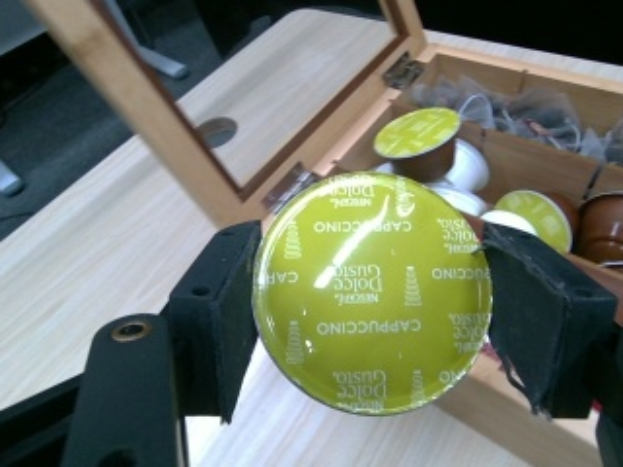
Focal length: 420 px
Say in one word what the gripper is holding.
Capsule

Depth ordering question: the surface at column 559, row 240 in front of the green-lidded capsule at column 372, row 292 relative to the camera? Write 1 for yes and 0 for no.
0

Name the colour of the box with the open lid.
Light brown

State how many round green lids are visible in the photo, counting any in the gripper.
Three

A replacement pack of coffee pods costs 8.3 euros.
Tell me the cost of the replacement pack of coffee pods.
8.3 euros

